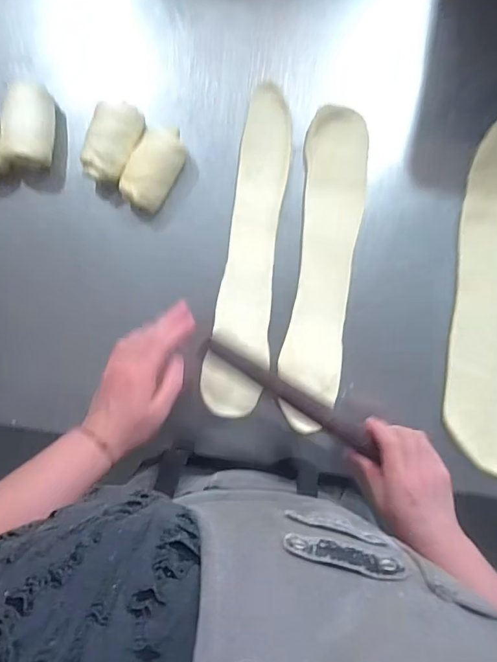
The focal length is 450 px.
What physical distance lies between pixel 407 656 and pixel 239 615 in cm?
7.4

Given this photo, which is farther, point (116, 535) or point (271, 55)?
point (271, 55)

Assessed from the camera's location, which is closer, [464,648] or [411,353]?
[464,648]

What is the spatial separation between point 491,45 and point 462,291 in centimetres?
31.6

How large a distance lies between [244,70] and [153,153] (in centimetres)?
16.2

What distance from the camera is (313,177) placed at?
0.551 m

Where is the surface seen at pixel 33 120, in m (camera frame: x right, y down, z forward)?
(-0.252, -0.247, 0.521)

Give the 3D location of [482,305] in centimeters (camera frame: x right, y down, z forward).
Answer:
(29.7, -3.3, 56.8)

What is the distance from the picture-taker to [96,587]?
0.200m

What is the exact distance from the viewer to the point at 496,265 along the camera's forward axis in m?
0.566

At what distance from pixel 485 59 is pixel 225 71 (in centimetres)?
33.0

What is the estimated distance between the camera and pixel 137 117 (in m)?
0.526

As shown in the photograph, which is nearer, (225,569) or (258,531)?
(225,569)

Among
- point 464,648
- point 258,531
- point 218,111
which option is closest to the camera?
point 464,648

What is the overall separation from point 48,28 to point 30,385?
0.446 metres

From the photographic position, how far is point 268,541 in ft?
0.810

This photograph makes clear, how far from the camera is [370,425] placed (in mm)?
480

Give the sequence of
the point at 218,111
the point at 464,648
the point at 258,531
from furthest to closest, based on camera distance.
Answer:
the point at 218,111 > the point at 258,531 > the point at 464,648

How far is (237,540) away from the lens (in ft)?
0.792

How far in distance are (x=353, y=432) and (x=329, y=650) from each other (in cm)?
28.2

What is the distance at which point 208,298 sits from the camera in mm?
558

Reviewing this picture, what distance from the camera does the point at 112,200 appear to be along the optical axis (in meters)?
0.552

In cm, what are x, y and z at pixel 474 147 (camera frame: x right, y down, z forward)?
(28.5, -23.2, 56.1)
